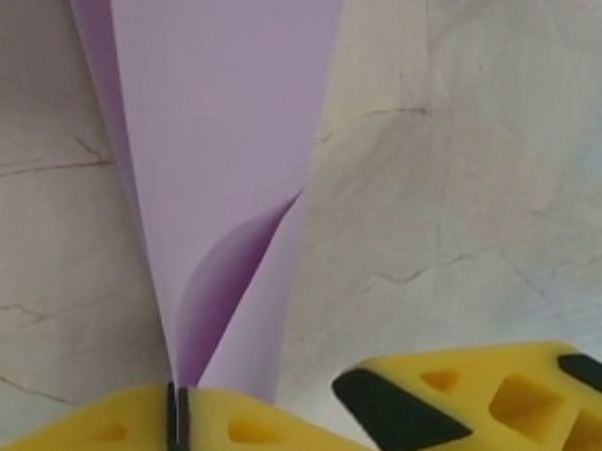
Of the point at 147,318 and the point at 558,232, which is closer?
the point at 147,318

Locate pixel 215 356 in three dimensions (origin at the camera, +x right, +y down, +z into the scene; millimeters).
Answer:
(-19, 28, 186)

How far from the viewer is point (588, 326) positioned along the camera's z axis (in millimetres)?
392

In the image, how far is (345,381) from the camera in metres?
0.167

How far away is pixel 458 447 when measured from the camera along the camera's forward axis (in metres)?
0.160

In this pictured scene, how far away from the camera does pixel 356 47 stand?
0.578ft

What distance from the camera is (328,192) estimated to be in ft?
0.632

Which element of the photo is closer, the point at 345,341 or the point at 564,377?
the point at 564,377

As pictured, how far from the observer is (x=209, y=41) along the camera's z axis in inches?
5.63

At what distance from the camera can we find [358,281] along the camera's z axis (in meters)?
0.221

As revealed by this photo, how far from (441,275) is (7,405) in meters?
0.145

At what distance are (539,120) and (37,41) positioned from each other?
7.15 inches

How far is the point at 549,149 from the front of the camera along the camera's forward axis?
277 millimetres

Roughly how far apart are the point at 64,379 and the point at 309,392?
0.285 ft

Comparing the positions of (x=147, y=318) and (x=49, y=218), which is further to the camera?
(x=147, y=318)

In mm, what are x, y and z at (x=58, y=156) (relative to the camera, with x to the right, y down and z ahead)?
(-38, -11, 129)

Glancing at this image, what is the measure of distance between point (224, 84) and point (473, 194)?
118 millimetres

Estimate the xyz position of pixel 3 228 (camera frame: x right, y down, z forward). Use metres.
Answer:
(-0.047, 0.001, 0.127)

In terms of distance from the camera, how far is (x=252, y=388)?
0.665 feet

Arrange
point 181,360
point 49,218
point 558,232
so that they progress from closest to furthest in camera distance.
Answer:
point 49,218
point 181,360
point 558,232

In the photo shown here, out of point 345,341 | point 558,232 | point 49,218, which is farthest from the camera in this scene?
point 558,232

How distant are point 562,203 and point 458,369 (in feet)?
0.516

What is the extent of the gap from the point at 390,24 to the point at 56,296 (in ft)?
0.300
